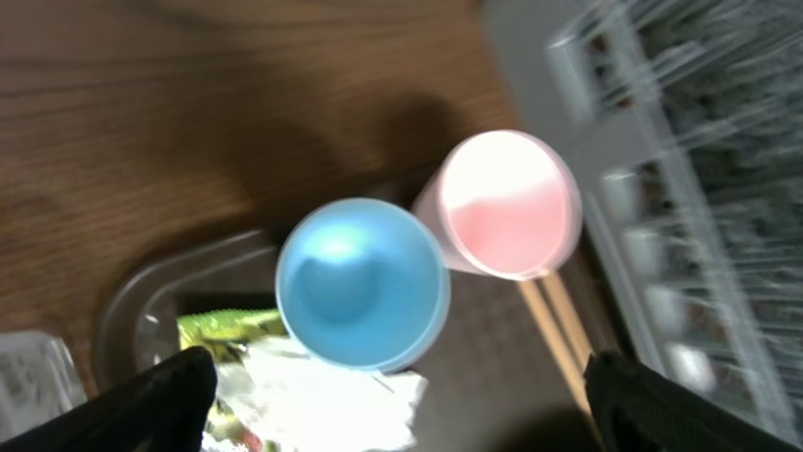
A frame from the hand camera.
In the approach direction, what's the distance between the fingertips and the pink cup?

Approximately 0.165 metres.

How far left or right should I steer the arm to line up with the pink cup?

Right: 0.058 metres.

